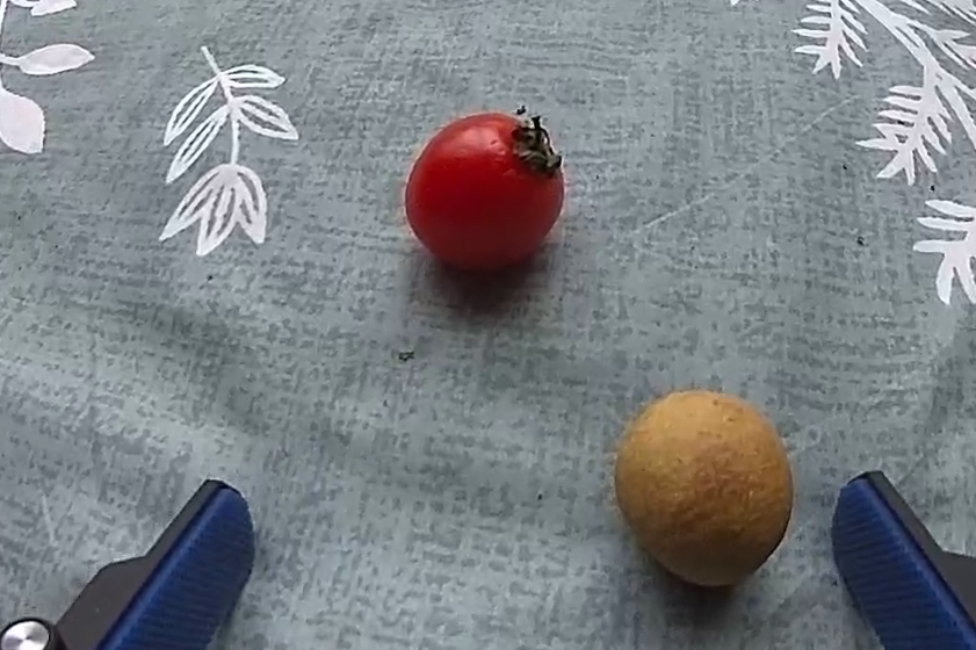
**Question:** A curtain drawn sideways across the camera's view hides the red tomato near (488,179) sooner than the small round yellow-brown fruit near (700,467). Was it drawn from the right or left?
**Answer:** Left.

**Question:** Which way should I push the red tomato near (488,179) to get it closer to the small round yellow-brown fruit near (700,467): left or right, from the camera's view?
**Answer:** Right.

